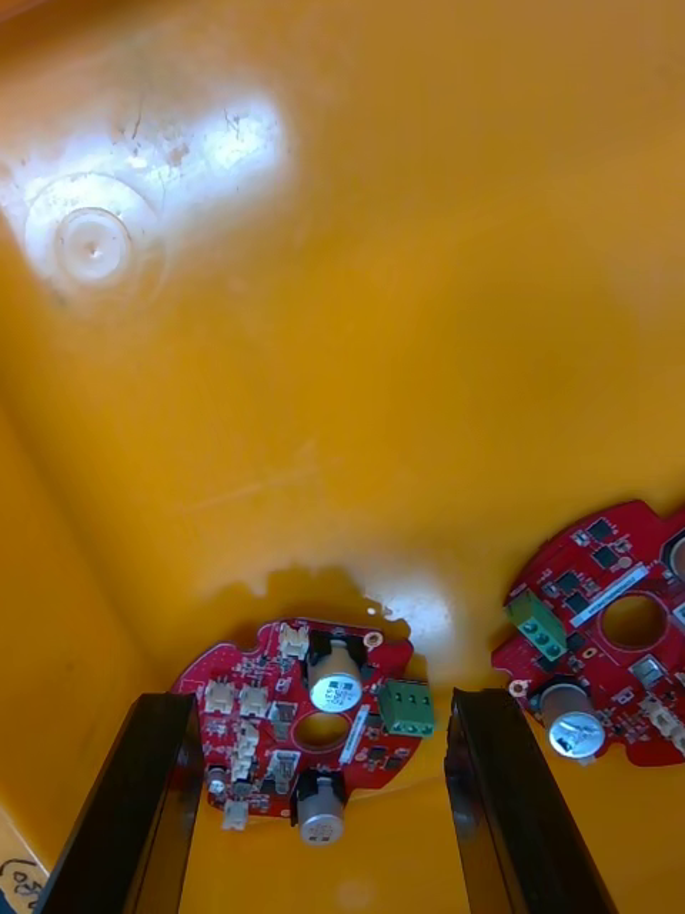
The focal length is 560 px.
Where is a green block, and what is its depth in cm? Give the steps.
Location: (407, 709)
Opposite edges: (380, 708), (431, 708)
Size in pixels = 431 - 380 = 51 px
True size ≈ 1.7 cm
Depth = focal length × true size / size in pixels = 560 × 1.7 / 51 = 18.7 cm
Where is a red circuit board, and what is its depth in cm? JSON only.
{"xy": [374, 757], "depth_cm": 19.6}
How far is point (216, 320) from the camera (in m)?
0.154
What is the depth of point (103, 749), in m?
0.164
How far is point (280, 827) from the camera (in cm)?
21.2
